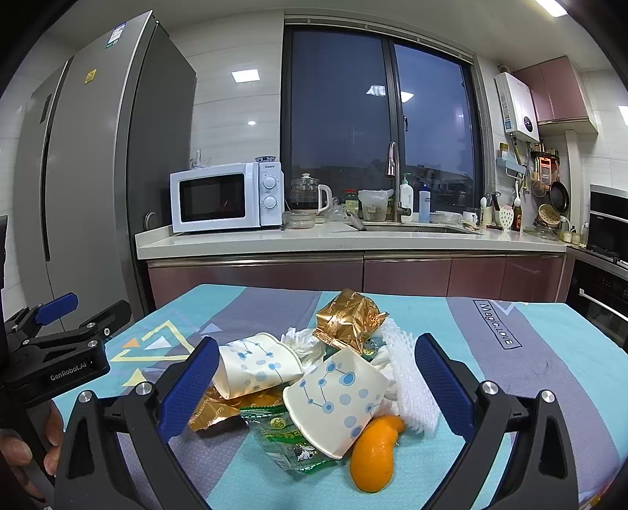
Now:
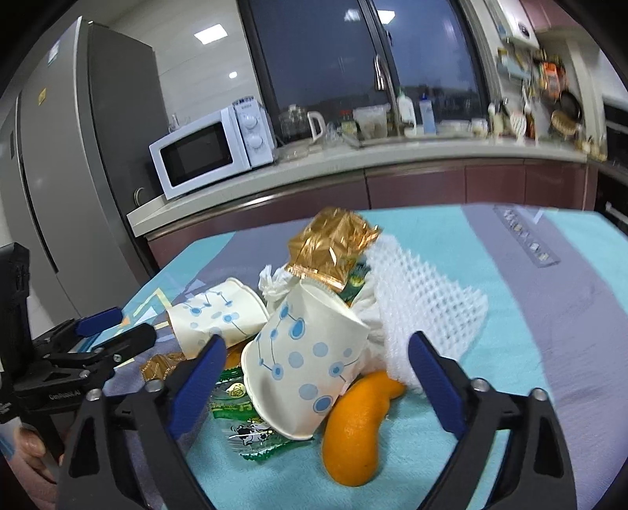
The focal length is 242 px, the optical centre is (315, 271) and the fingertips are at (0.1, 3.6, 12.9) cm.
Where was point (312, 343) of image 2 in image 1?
[358, 389]
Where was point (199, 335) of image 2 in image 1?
[247, 376]
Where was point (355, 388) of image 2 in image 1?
[374, 423]
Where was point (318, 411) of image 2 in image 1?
[352, 437]
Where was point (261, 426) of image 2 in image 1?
[308, 448]
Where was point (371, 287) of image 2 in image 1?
[384, 357]
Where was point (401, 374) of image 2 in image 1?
[405, 416]
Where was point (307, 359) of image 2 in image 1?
[353, 399]
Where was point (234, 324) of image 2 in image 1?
[277, 372]
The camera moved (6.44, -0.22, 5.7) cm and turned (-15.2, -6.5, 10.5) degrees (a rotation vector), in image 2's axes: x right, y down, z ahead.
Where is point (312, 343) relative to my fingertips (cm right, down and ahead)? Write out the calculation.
In image 1: (358, 389)
Lens distortion: too large to triangulate
Depth by eye: about 11.7 cm
Right of the camera = (x - centre x) * depth / focal length = (312 - 315) * 11.7 / 242 = -0.1 cm
Down from the camera = (y - centre y) * depth / focal length = (343 - 271) * 11.7 / 242 = 3.5 cm
Offset = (right, down, depth) - fingertips = (-0.1, 3.5, 11.7) - (0.1, 3.6, 12.9) = (-0.2, -0.1, -1.2) cm
If I closed now, would that point be between the fingertips? yes
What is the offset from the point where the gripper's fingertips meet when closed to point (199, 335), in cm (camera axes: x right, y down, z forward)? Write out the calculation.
In image 1: (247, 376)
Lens distortion: too large to triangulate
Depth by eye: about 16.6 cm
Right of the camera: about -8.9 cm
Down from the camera: about 5.0 cm
Offset = (right, down, depth) - fingertips = (-8.9, 5.0, 16.6) - (0.1, 3.6, 12.9) = (-9.0, 1.4, 3.7) cm
If I closed now, would that point be between the fingertips? no
